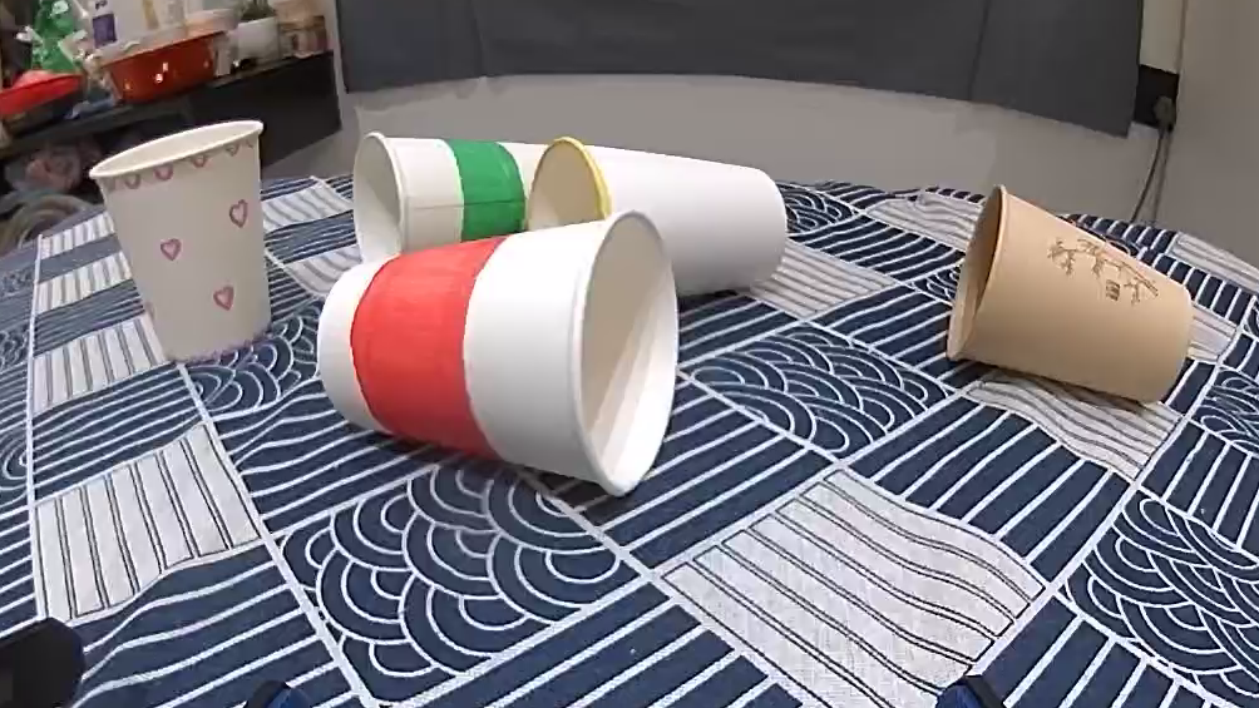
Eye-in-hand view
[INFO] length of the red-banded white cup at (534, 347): 4.1 in.
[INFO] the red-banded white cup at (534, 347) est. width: 2.3 in.
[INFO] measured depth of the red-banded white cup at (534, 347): 7.0 in.
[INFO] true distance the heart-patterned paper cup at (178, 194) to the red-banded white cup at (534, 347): 6.9 in.
